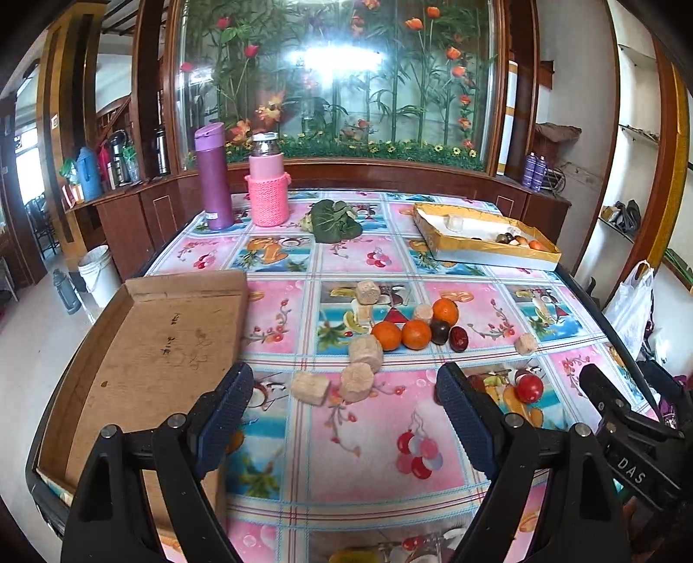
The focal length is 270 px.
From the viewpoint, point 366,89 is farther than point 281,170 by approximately 61.6 cm.
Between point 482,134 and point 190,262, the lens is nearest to point 190,262.
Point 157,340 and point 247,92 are 134.7 cm apart.
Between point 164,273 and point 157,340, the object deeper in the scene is point 164,273.
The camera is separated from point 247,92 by 101.5 cm.
